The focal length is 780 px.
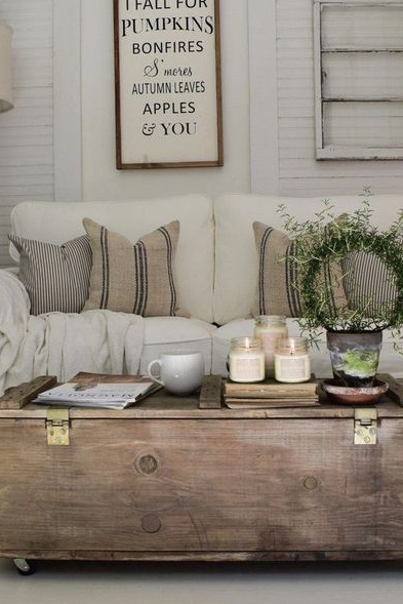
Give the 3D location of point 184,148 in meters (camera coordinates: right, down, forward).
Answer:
(-0.09, -0.76, 3.80)

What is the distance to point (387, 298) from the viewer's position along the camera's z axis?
2831 millimetres

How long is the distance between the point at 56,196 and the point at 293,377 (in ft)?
7.62

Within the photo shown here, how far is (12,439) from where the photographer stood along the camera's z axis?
1.82m

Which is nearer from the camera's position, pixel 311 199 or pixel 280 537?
pixel 280 537

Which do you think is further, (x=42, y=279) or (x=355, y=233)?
(x=42, y=279)

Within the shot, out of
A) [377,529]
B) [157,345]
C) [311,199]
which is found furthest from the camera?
[311,199]

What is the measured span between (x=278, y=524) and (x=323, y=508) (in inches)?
4.3

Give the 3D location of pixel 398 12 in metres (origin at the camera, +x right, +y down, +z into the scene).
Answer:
(0.97, -1.42, 3.79)

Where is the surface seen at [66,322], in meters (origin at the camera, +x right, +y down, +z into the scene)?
(-0.48, 0.07, 2.73)

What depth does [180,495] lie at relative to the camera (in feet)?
5.91

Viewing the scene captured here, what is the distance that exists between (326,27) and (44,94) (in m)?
1.44

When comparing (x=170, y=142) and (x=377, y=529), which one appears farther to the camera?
(x=170, y=142)

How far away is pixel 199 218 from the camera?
3.36 m

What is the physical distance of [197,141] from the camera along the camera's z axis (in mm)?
3796

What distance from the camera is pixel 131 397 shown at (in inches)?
72.6

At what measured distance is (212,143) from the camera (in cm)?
380

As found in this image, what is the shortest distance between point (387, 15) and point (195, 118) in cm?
107

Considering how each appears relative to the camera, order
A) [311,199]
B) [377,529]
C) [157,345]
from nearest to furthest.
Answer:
1. [377,529]
2. [157,345]
3. [311,199]

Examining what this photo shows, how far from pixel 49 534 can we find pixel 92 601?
187 mm

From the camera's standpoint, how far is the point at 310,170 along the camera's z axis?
3821mm

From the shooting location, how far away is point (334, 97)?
3781 millimetres

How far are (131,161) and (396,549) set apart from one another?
2512 millimetres
